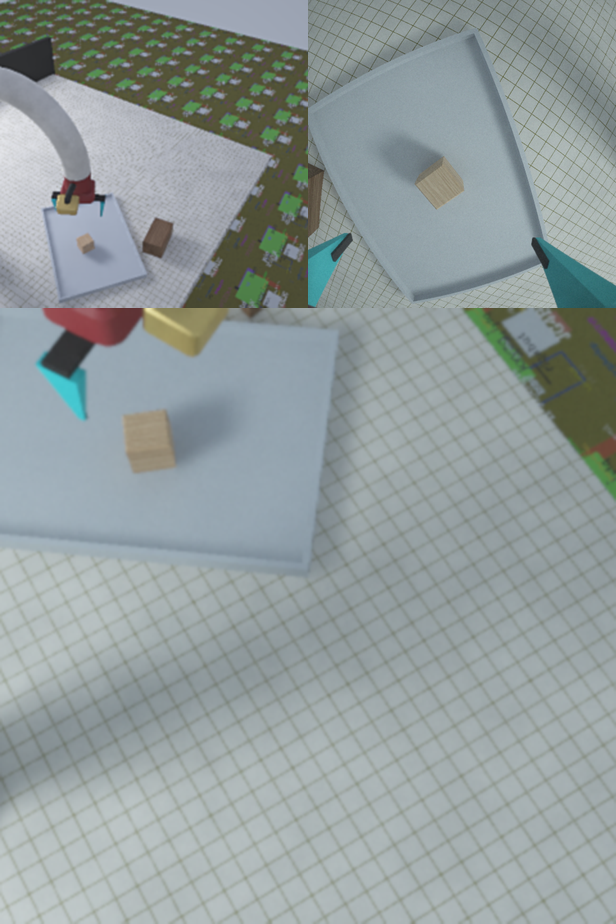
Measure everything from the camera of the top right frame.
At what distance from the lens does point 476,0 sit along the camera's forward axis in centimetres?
19.0

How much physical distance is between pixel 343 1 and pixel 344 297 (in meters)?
0.449

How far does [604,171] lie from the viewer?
0.778 ft

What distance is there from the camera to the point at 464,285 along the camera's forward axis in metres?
0.259

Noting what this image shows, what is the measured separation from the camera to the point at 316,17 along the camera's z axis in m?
0.182

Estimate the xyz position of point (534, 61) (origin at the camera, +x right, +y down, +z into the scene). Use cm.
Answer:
(8.0, -10.1, 20.7)

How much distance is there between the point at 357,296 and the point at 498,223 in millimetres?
271

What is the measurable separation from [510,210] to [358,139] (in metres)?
0.190

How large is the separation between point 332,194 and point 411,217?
0.348 feet

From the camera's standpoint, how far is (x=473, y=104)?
0.695 feet

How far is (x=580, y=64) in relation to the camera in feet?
0.684

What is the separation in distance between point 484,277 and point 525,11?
342 mm

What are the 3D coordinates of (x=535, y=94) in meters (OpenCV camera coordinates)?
(0.080, -0.065, 0.214)

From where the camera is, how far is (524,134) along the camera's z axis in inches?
8.79

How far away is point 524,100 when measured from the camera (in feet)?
0.707

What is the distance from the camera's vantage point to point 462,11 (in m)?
0.193

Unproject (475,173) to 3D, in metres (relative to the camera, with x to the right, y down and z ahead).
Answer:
(0.015, 0.020, 0.226)
